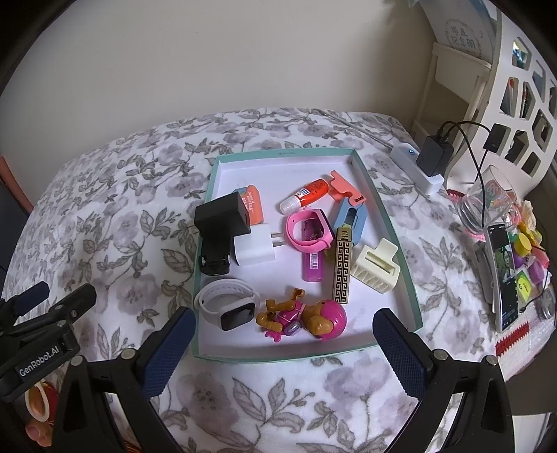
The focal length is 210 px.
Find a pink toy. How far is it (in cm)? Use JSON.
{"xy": [323, 318], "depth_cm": 17.6}
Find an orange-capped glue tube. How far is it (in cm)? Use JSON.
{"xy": [316, 189], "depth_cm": 28.0}
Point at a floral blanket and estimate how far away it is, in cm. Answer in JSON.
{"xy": [111, 224], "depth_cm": 29.5}
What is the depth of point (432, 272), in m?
0.235
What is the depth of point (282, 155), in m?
0.329
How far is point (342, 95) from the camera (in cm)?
45.1
